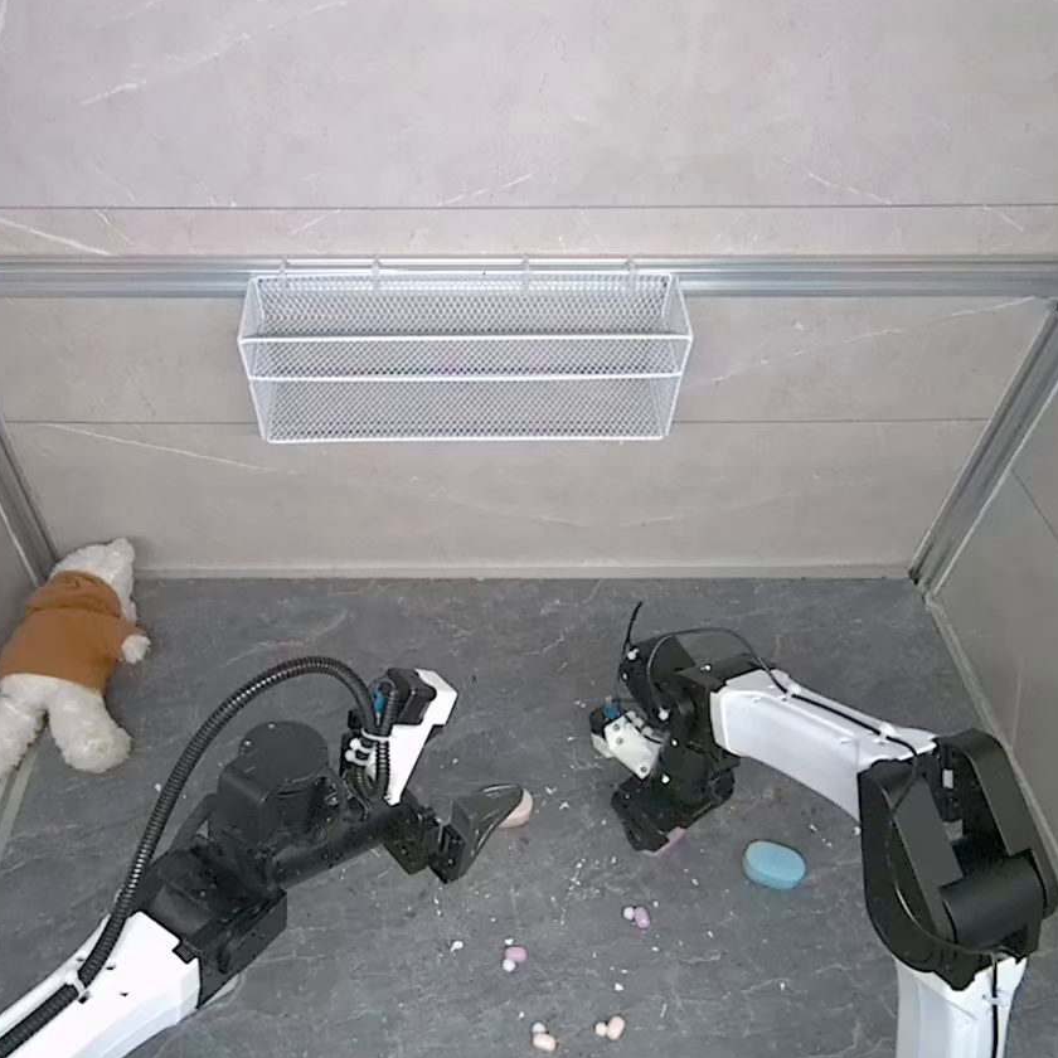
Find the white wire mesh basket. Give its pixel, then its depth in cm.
(631, 333), 94.1 cm
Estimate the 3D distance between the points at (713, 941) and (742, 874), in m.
0.080
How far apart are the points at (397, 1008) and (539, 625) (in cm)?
51.3
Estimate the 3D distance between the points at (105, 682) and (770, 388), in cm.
84.2
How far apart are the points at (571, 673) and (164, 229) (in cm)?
65.7
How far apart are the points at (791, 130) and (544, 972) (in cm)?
82.2
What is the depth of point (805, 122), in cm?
84.1
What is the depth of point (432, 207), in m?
0.895
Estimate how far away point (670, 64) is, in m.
0.798
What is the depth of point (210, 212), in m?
0.895
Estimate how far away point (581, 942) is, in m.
0.910
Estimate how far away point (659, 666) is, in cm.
83.2
